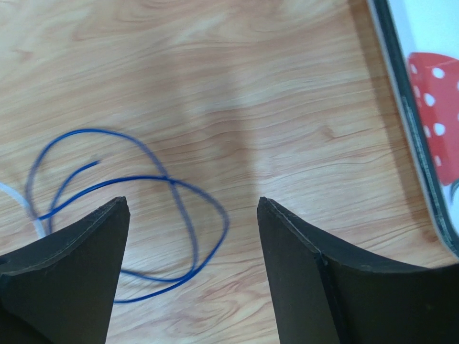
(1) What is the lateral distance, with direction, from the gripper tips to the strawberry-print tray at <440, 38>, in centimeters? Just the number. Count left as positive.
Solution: -12.6
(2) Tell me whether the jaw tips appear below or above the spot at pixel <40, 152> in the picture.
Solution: below
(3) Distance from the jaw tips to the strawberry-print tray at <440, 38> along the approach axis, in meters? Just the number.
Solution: 0.069
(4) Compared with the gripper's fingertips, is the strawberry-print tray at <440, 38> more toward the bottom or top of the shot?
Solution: top
